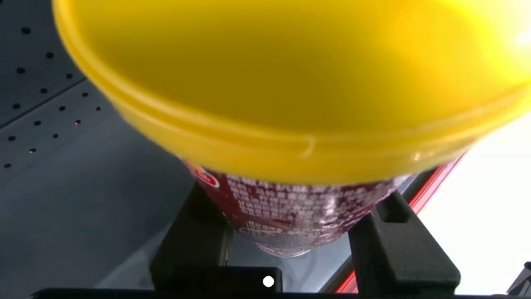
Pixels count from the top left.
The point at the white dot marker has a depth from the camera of 6.4 cm.
